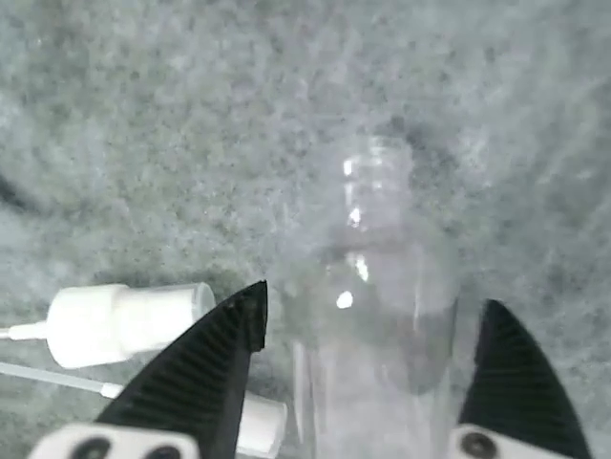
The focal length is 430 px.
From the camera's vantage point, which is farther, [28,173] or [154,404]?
[28,173]

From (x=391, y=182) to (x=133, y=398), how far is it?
8.2cm

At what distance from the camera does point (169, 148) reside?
11.8 cm

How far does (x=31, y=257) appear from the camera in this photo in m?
0.132

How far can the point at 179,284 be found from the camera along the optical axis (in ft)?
0.445

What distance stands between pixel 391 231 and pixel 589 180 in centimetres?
5.6

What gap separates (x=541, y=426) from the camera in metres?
0.078

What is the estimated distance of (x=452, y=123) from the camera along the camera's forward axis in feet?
0.375

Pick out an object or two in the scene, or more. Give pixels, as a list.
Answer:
- clear bottle [382, 220]

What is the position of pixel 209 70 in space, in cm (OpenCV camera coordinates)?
(-2.7, -4.1, 11.0)

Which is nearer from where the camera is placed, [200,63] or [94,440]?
[94,440]

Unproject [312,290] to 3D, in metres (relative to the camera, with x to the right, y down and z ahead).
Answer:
(-0.001, 0.019, 0.135)

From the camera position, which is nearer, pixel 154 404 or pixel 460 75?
pixel 154 404

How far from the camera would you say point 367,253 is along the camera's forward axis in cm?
12.9

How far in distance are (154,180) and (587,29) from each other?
119 millimetres

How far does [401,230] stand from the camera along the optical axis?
0.417ft

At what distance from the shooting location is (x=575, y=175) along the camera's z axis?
11.9cm

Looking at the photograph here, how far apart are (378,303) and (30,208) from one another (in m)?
0.106
